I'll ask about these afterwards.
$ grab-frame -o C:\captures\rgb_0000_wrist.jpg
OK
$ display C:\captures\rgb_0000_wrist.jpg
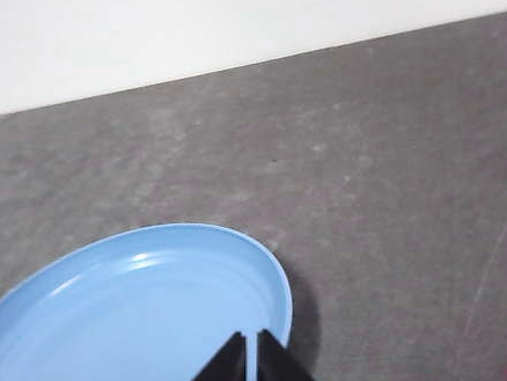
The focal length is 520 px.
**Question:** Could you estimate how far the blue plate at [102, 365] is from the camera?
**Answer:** 29.3 cm

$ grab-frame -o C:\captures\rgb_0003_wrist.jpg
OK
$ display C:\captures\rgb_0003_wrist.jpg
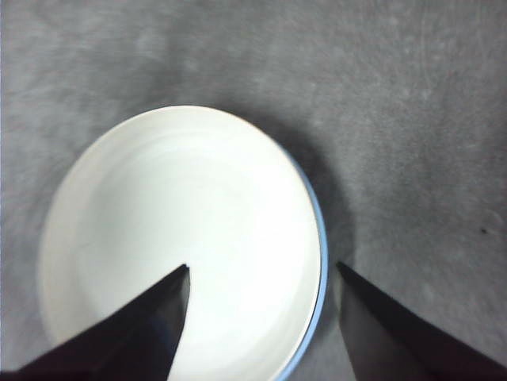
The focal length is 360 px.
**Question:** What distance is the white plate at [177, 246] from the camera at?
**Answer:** 26.2 cm

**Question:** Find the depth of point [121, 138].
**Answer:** 28.5 cm

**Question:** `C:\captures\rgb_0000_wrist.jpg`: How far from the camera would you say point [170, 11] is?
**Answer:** 69.4 cm

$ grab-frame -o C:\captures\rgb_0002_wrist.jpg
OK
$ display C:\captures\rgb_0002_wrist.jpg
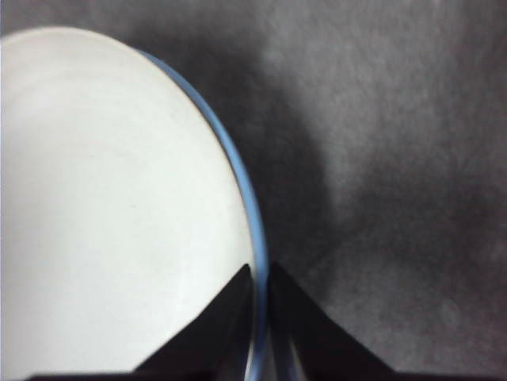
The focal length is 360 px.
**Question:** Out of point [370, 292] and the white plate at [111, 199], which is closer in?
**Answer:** point [370, 292]

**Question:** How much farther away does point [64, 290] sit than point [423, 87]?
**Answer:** 3.6 cm

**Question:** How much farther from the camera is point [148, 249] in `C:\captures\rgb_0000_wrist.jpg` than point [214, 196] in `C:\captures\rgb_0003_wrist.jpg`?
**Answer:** 9.9 cm

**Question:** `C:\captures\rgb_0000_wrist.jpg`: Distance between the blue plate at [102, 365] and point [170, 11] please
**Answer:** 52.0 cm

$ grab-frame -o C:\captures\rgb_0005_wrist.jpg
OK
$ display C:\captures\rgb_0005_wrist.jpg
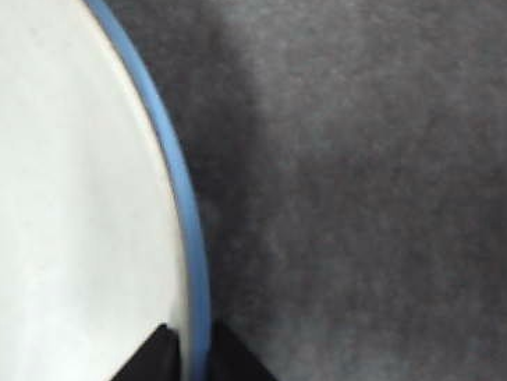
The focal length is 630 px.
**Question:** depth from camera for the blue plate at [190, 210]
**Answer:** 12.0 cm

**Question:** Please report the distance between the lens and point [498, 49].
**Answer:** 13.4 cm

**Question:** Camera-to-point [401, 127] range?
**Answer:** 13.7 cm

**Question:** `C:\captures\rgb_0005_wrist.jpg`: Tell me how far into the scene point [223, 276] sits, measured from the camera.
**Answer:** 14.2 cm

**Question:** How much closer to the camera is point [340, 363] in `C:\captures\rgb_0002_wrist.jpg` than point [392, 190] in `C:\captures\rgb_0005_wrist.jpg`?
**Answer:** 6.8 cm

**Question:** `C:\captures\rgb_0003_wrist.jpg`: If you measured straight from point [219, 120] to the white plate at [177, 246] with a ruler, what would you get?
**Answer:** 9.6 cm

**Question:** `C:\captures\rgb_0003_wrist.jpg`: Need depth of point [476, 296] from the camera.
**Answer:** 18.8 cm

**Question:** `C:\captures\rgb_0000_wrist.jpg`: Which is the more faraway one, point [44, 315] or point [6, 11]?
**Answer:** point [6, 11]

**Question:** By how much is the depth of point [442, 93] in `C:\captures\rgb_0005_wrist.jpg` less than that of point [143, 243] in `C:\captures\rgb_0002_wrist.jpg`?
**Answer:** 2.5 cm

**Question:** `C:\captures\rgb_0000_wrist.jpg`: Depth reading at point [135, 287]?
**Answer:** 34.1 cm

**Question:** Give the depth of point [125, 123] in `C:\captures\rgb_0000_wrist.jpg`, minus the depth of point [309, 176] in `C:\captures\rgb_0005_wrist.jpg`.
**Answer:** 50.0 cm

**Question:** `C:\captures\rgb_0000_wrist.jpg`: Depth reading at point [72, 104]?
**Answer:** 76.8 cm

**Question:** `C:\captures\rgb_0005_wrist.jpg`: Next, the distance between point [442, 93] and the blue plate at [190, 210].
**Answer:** 5.8 cm

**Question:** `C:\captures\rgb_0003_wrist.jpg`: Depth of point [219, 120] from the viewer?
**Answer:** 24.0 cm

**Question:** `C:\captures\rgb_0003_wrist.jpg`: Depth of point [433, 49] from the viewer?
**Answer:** 22.9 cm

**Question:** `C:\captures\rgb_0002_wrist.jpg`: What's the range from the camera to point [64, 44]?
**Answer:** 15.5 cm

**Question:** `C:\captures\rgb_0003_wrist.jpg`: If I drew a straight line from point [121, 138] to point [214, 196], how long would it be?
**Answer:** 9.3 cm

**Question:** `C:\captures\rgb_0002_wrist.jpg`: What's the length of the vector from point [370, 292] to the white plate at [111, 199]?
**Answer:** 12.1 cm

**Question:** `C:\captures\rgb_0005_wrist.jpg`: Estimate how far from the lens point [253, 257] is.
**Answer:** 14.1 cm

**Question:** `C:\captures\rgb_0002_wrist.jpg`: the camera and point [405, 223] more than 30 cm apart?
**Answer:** no

